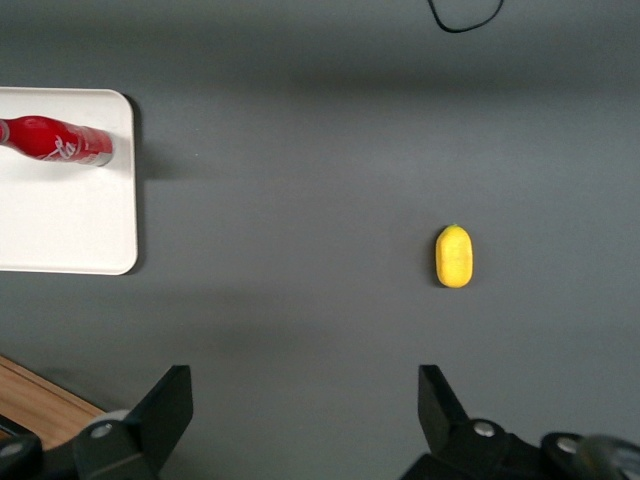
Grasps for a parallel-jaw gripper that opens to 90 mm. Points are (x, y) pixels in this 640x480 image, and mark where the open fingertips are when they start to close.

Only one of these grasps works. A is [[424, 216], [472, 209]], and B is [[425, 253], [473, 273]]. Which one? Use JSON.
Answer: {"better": "B", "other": "misses"}

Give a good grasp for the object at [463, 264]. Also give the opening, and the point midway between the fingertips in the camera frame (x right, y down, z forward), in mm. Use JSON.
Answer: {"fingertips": [[421, 256], [480, 255]], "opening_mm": 82, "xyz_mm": [178, 22, 543]}

